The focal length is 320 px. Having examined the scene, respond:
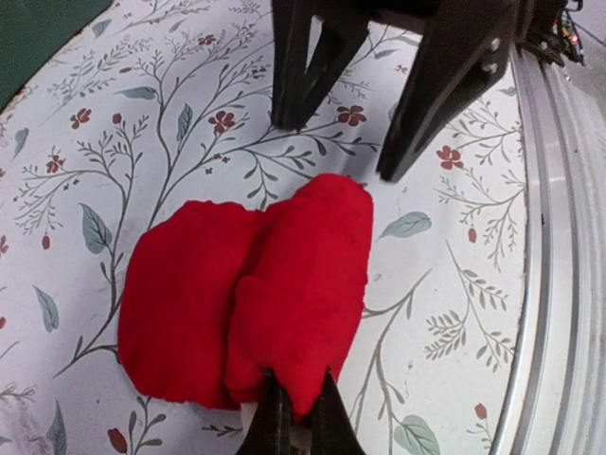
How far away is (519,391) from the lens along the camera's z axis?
117 mm

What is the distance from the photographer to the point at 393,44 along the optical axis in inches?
8.73

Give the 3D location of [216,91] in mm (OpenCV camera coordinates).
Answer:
(-51, -79, 179)

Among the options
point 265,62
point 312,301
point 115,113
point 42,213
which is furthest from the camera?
point 265,62

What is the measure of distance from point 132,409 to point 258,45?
8.94 inches

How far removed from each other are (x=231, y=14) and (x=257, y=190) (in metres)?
0.174

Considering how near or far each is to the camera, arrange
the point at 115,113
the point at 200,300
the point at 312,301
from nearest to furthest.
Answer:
the point at 312,301
the point at 200,300
the point at 115,113

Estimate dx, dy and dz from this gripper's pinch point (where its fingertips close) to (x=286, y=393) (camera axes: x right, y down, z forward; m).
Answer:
(-0.004, -0.005, -0.014)

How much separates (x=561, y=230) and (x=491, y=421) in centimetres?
12.7

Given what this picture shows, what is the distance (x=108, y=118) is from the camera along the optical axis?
0.165m

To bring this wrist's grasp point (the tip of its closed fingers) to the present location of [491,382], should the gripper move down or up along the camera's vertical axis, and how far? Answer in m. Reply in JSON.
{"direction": "down", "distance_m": 0.022}

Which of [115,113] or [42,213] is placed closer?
[42,213]

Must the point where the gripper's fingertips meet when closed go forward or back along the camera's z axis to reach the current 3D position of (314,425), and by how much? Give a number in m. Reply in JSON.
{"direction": "back", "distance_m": 0.026}

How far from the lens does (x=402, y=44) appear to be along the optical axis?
0.224 metres

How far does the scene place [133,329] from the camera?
109 millimetres

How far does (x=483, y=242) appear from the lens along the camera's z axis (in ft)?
0.495

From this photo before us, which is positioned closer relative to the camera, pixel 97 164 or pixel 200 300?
pixel 200 300

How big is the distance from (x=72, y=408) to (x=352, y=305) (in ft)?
0.412

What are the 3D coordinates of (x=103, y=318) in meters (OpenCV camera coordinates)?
(-0.085, 0.041, 0.118)

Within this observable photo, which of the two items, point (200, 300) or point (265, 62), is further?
point (265, 62)

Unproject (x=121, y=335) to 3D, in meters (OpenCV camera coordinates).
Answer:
(-0.071, 0.044, 0.110)

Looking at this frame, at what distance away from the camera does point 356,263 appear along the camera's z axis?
4.18 inches

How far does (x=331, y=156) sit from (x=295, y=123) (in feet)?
0.105

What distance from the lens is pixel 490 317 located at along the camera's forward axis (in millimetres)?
133

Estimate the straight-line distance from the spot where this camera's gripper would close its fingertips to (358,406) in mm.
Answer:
37

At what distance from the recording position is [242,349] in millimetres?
90

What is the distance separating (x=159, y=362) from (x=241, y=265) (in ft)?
0.159
